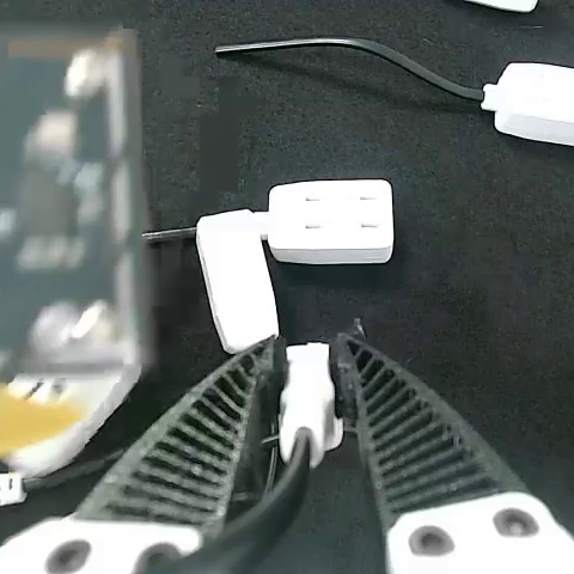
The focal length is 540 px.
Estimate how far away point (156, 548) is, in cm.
7.3
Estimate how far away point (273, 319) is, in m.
0.193
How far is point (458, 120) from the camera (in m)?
0.253
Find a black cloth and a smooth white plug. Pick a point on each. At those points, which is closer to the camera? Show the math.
Black cloth: pixel (568, 299), depth ≈ 22.9 cm
Smooth white plug: pixel (307, 402), depth ≈ 11.9 cm
Comparison: 11.9 < 22.9
Closer to the camera: smooth white plug
